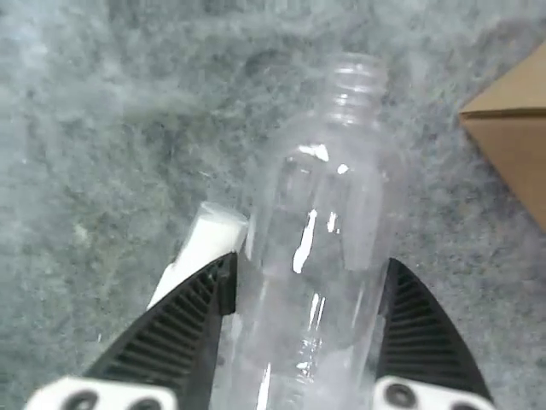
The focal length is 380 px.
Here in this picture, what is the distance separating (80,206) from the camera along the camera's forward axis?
13.9 centimetres

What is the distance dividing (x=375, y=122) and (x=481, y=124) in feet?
0.10

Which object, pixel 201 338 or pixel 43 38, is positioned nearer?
pixel 201 338

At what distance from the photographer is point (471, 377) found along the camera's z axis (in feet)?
0.26

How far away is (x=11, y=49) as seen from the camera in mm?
131

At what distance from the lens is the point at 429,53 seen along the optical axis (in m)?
0.13

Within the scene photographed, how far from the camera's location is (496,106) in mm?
101

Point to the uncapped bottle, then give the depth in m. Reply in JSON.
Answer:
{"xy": [324, 214], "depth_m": 0.120}

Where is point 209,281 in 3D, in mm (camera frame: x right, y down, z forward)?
(-21, 22, 113)

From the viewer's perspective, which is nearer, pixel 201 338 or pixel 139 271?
pixel 201 338

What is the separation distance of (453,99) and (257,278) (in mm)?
88

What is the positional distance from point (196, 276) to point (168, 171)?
43mm

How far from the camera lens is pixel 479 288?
137 millimetres

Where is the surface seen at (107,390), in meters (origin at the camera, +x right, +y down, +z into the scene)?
(-0.032, 0.034, 0.071)

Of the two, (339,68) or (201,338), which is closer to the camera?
(201,338)

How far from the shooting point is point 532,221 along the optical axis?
13.3 cm

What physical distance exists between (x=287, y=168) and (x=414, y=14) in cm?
6.5

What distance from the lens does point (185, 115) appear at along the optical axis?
0.13 m
